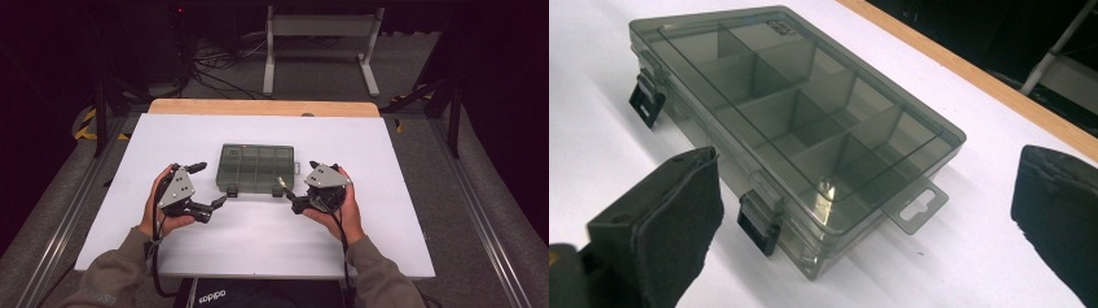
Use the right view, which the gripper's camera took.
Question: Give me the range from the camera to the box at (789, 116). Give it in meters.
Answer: approx. 0.238 meters

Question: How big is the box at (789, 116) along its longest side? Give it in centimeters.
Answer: approx. 21.6 centimeters

